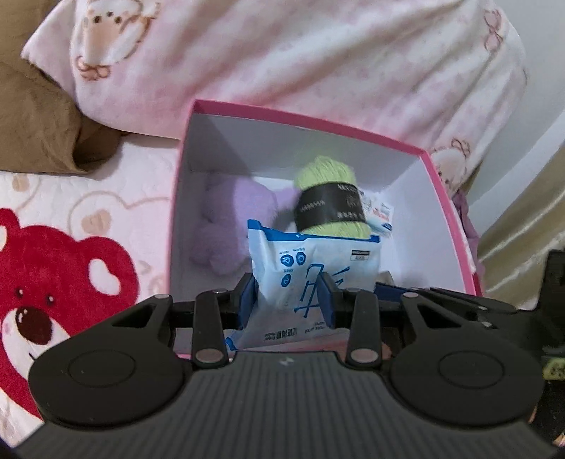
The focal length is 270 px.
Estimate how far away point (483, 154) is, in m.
0.33
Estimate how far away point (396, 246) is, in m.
0.34
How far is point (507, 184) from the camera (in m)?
0.65
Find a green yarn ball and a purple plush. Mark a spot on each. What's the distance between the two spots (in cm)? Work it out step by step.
Green yarn ball: at (324, 169), depth ≈ 26.2 cm
Purple plush: at (232, 200), depth ≈ 24.6 cm
Difference in the image plane ≈ 9.5 cm
Depth difference = 26.2 - 24.6 = 1.6 cm
Distance = √(difference in the image plane² + depth difference²) = √(9.5² + 1.6²) = 9.6 cm
